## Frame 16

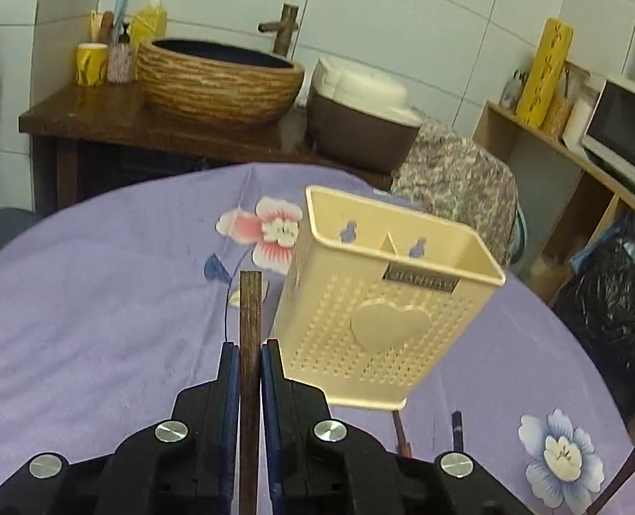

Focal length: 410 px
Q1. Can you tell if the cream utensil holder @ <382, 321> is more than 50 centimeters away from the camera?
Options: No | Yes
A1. No

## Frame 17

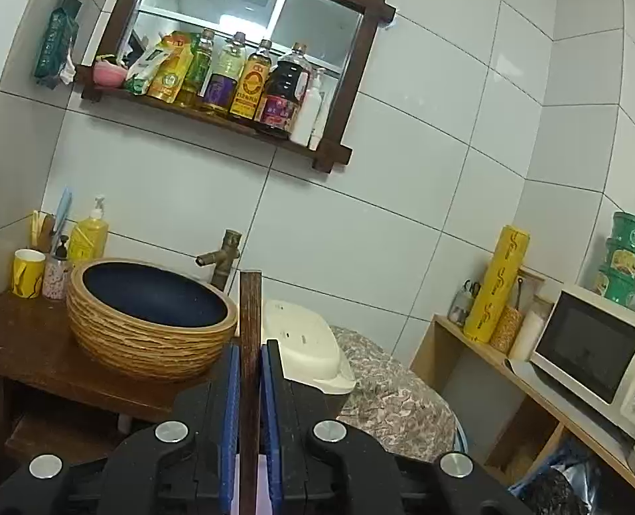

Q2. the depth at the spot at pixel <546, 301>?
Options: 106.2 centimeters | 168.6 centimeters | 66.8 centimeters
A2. 106.2 centimeters

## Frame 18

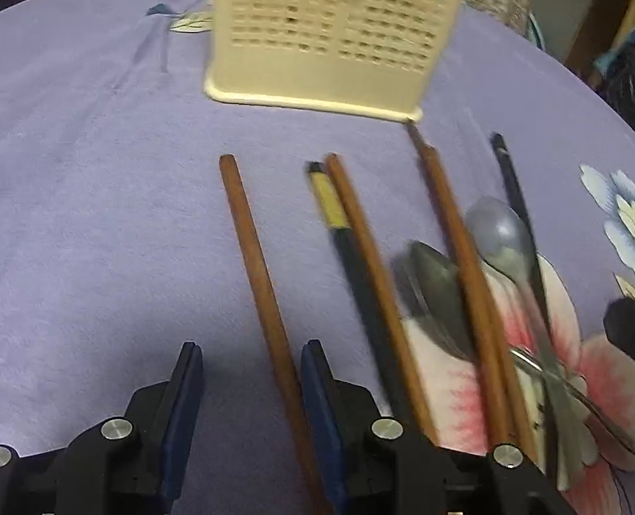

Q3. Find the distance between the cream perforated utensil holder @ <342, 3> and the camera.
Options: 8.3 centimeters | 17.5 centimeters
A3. 17.5 centimeters

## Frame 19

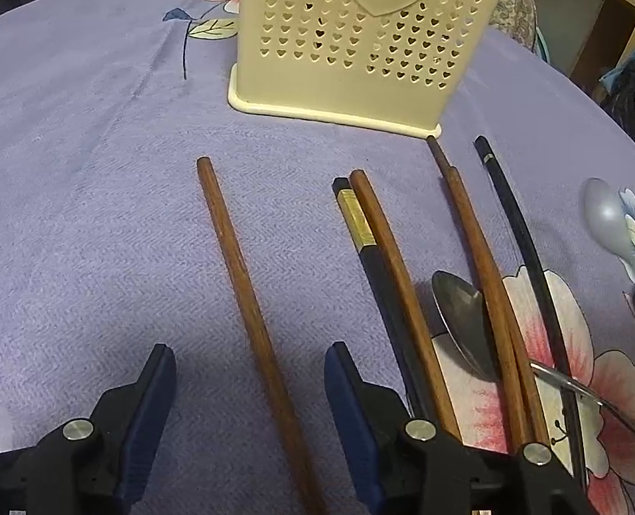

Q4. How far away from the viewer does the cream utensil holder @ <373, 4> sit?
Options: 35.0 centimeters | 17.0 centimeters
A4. 17.0 centimeters

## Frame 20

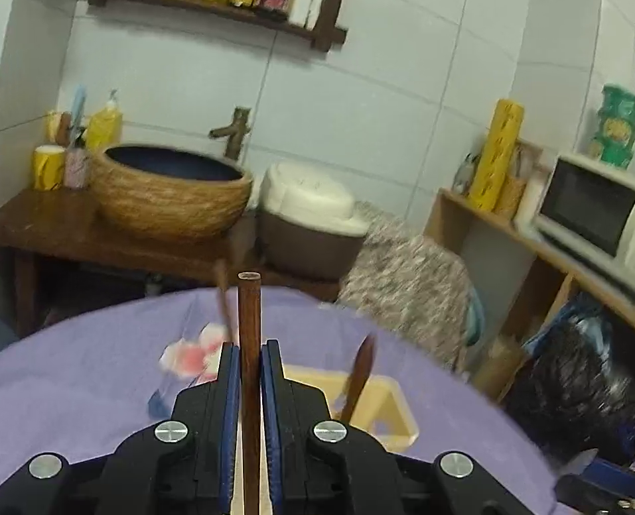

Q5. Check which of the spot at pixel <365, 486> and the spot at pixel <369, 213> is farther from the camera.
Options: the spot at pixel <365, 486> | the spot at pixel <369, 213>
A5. the spot at pixel <369, 213>

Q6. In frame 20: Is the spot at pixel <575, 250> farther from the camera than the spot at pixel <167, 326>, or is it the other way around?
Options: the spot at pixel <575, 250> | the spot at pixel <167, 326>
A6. the spot at pixel <575, 250>

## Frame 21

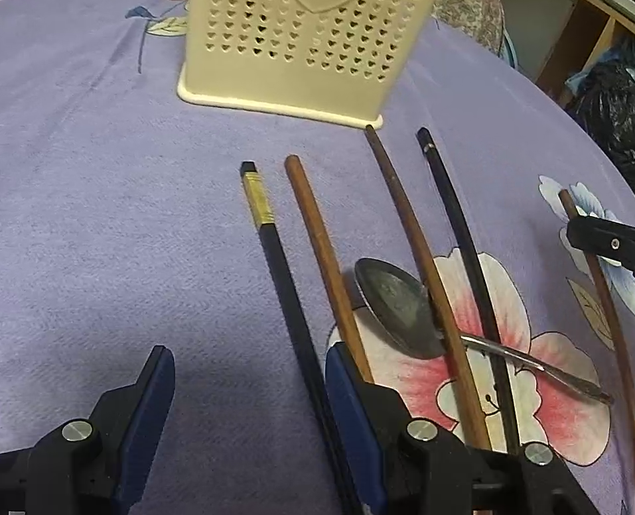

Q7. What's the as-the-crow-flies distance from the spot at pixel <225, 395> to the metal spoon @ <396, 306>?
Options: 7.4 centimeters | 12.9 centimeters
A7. 7.4 centimeters

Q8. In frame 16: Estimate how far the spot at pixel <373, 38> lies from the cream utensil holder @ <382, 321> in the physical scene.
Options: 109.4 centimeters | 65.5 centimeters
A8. 109.4 centimeters

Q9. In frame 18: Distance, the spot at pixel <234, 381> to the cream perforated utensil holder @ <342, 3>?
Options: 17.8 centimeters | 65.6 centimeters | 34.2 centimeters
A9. 17.8 centimeters

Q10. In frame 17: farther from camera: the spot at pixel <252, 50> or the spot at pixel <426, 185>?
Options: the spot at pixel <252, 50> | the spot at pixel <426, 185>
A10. the spot at pixel <426, 185>

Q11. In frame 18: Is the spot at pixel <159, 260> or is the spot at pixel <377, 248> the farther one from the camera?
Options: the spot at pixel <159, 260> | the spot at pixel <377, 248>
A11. the spot at pixel <377, 248>

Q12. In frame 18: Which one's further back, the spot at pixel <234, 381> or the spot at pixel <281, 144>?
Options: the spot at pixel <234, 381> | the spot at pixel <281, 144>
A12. the spot at pixel <281, 144>

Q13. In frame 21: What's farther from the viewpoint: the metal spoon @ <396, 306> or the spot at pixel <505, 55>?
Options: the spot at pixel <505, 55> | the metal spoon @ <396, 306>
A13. the spot at pixel <505, 55>

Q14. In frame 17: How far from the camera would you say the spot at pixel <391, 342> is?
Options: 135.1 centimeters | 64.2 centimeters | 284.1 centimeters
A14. 135.1 centimeters

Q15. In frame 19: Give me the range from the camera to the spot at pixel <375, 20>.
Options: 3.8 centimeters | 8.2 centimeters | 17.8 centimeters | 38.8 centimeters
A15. 17.8 centimeters

